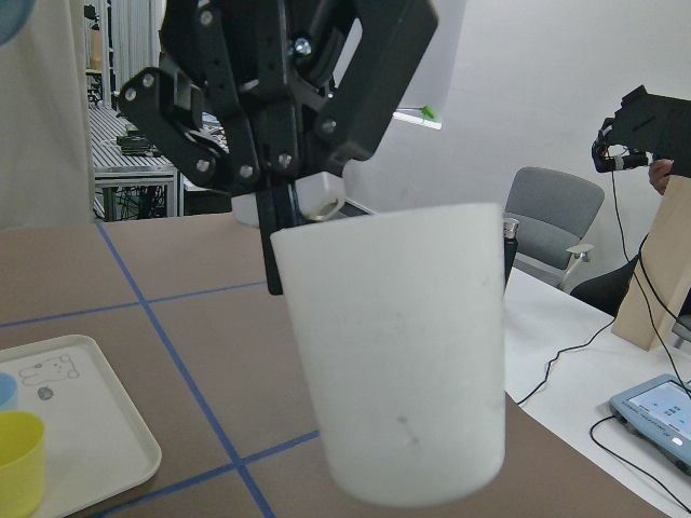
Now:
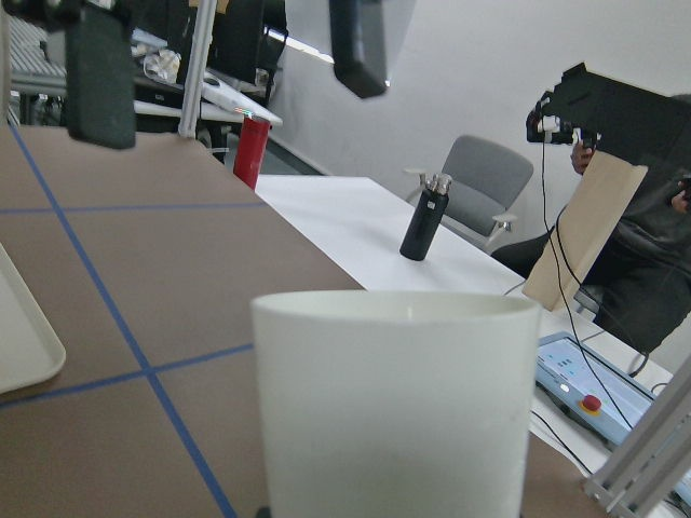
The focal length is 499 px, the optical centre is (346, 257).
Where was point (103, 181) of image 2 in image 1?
[181, 268]
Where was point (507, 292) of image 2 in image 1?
[594, 336]
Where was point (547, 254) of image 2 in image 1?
[634, 289]
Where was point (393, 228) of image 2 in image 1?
hidden
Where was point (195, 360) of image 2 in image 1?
[282, 447]
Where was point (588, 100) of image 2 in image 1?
[656, 125]
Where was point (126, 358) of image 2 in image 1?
[217, 451]
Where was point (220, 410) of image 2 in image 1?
[311, 501]
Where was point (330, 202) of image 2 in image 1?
hidden
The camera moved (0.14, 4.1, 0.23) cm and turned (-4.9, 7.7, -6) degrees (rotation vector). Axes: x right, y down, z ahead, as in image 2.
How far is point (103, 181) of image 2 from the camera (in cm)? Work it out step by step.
Match in image 1: (181, 268)
Lens distortion: small
Corrected for the turn = (181, 268) rotated by (4.9, -7.7, 6) degrees = (104, 203)
Disparity in y = 203 - 181 = 22 px
Pixels from centre = 203 - 257 = -54 px
Depth = (focal length * move down - pixels from centre * move ahead) / disparity = (499 * 4.1 - (-54) * 0.23) / 22 = (2045.9 - (-12.42)) / 22 = 2058.32 / 22 = 93.6 cm
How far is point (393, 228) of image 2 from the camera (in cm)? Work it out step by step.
Match in image 1: hidden, so can't triangulate
Estimated depth: about 144.2 cm
